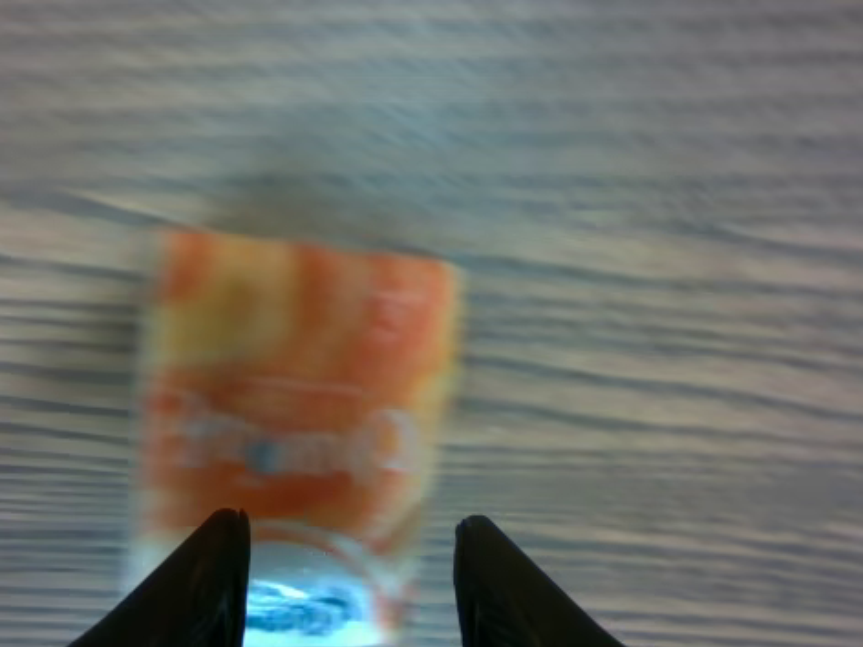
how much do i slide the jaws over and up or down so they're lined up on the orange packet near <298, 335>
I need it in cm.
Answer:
1.1 left / 2.1 up
